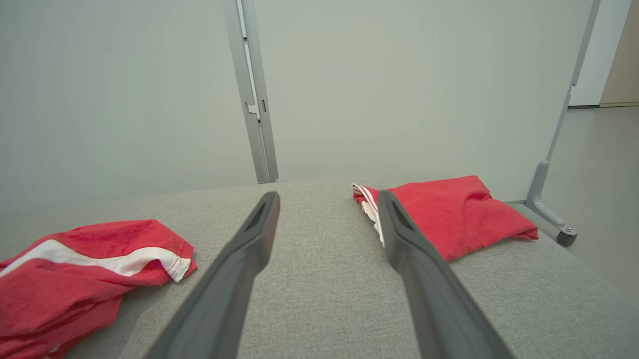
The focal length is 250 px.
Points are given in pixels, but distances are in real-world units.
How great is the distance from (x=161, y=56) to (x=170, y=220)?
1.473 feet

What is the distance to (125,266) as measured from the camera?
0.786 feet

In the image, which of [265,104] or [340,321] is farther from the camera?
[265,104]

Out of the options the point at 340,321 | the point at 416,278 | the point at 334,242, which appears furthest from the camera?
the point at 334,242

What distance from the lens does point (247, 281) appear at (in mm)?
75

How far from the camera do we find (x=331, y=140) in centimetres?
71.0

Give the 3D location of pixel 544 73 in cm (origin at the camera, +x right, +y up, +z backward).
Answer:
(65.9, 30.9, -67.9)

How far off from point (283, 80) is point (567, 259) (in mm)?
638

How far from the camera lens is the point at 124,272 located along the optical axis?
0.778 ft

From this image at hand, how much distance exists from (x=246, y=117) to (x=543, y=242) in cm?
66.3

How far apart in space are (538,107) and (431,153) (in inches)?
14.11

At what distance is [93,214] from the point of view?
16.71 inches

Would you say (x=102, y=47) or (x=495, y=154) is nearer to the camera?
(x=102, y=47)

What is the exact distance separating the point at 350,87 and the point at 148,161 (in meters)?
0.609

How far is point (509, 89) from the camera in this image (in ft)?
2.267

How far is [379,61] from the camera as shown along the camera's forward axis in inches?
24.86

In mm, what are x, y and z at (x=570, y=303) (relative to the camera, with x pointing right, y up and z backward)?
(258, -127, -235)

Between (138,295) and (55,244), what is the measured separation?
3.78 inches

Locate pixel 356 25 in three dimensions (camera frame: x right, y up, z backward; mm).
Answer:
(95, 380, -595)

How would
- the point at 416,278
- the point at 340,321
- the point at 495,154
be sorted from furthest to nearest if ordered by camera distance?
the point at 495,154
the point at 340,321
the point at 416,278

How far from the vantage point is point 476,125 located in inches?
28.74

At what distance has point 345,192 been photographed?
1.448 feet

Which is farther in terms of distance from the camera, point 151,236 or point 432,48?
point 432,48
